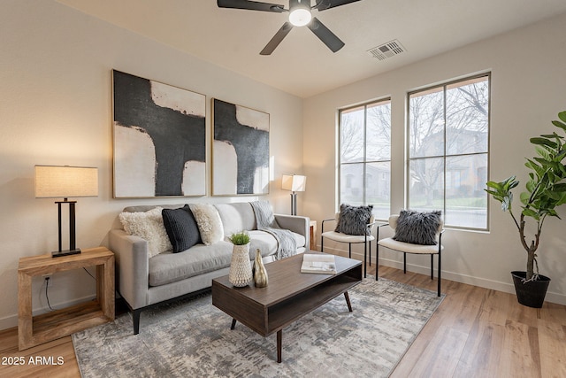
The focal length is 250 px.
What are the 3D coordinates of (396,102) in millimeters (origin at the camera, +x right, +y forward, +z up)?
(1663, 3641, 1269)

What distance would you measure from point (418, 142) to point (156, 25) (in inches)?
140

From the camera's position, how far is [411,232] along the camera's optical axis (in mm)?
3053

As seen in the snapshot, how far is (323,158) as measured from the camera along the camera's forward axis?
4559mm

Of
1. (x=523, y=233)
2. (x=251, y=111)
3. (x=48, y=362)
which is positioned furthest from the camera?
(x=251, y=111)

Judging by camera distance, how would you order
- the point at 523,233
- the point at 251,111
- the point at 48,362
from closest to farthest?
the point at 48,362, the point at 523,233, the point at 251,111

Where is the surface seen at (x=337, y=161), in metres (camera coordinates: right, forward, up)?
(0.97, 4.43, 0.49)

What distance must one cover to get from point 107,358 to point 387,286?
275 cm

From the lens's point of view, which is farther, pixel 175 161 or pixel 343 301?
pixel 175 161

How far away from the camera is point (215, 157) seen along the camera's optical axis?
136 inches

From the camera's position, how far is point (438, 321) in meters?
2.19

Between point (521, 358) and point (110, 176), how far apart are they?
380 centimetres

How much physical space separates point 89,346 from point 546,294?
421cm

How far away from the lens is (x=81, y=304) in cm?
241

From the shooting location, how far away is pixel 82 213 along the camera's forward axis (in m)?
2.43

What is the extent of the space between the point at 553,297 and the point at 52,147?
5.09m

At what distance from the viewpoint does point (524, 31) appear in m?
2.68

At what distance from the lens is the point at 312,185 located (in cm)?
472

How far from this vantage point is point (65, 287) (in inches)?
92.3

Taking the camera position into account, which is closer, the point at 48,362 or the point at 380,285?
the point at 48,362

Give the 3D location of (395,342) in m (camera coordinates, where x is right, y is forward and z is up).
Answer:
(0.85, 1.89, -1.16)

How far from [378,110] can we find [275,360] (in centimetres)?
369
